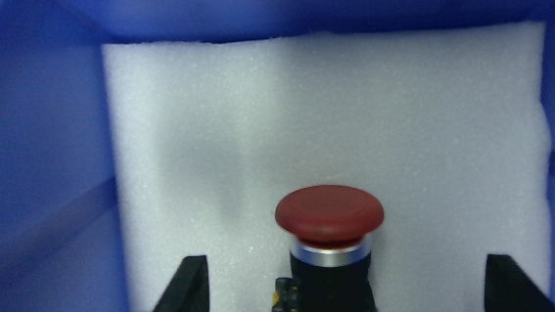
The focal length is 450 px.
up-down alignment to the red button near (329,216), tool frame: 2 centimeters up.
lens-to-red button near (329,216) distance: 15 centimeters.
